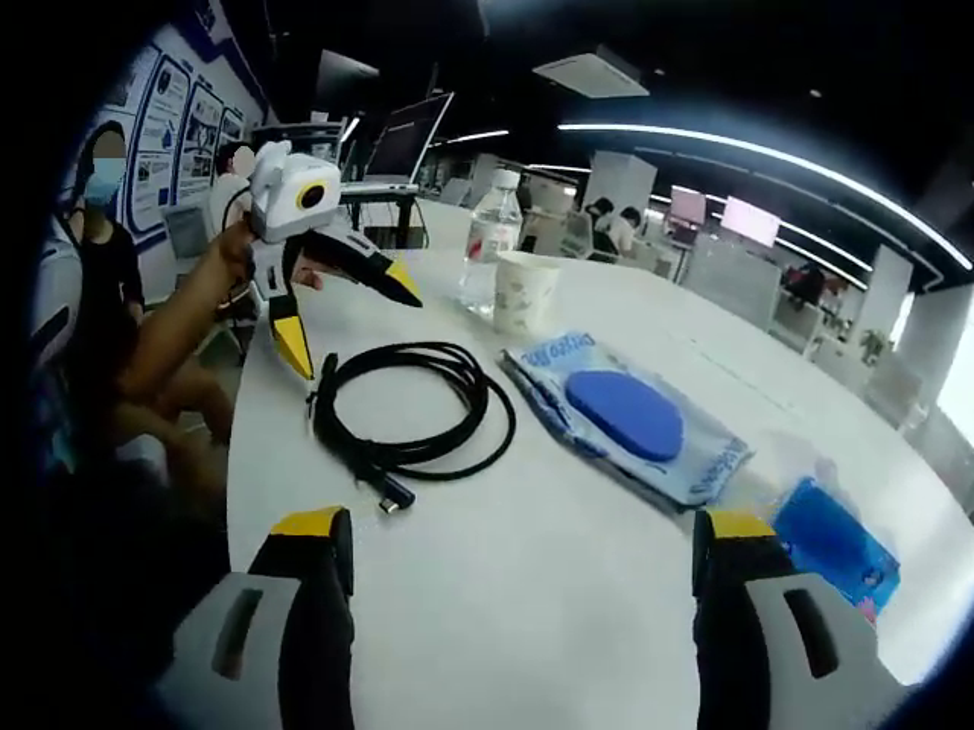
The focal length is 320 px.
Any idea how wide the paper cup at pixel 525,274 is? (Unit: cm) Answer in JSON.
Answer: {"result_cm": 6.1}
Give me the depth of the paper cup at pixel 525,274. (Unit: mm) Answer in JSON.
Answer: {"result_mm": 311}
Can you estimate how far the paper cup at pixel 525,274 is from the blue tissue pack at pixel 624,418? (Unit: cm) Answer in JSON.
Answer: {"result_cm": 17.0}
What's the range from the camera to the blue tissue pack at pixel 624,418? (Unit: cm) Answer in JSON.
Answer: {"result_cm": 23.4}
